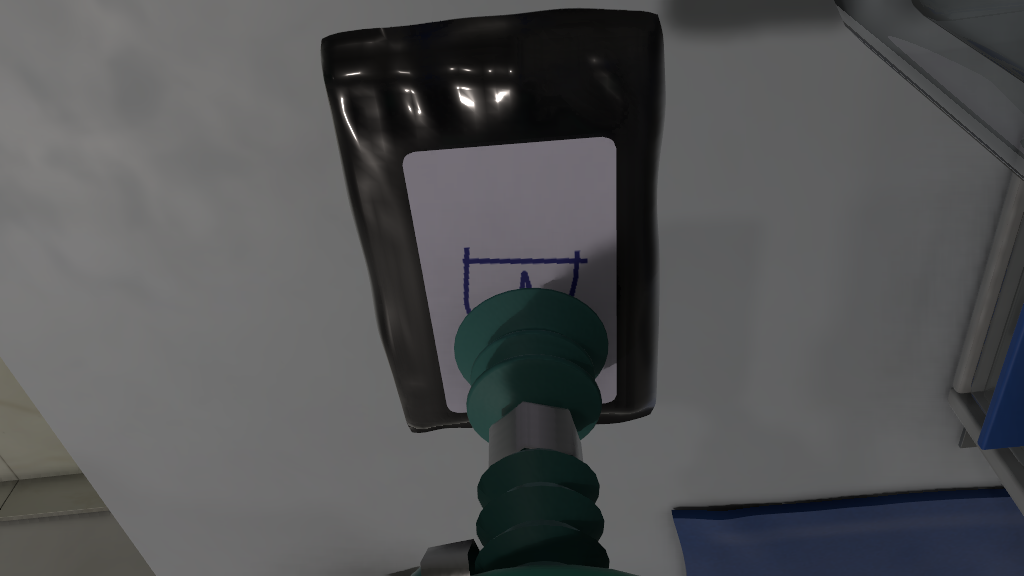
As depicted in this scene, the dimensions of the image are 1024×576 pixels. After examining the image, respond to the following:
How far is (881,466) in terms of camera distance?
12.10 inches

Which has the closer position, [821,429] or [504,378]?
[504,378]

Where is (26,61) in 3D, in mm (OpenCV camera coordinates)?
(-131, -61, 205)

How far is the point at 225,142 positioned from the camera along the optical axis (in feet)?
0.721

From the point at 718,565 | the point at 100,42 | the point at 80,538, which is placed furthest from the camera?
the point at 80,538

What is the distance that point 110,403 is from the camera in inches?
11.07

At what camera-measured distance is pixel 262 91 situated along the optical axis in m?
0.211

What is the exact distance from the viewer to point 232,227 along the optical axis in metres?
0.237

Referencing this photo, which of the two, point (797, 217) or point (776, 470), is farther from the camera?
point (776, 470)

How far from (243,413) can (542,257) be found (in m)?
0.209

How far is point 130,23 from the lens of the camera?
0.655ft

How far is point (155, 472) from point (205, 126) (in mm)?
158

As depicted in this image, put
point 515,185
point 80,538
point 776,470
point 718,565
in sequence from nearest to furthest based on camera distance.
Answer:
point 515,185 < point 776,470 < point 718,565 < point 80,538

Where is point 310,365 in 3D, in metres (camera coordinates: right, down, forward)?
(-0.072, 0.028, 0.271)

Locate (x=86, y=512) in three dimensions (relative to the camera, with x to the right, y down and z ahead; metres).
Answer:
(-0.863, 0.455, 1.540)

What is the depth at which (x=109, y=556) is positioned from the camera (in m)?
1.445

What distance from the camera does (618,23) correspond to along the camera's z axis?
0.320 feet

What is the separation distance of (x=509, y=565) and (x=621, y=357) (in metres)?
0.047

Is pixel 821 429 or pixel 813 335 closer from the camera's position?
pixel 813 335

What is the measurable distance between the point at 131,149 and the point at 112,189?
1.6cm

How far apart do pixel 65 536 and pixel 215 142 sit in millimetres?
1598

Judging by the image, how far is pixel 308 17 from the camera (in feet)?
0.653

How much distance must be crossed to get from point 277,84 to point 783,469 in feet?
0.783
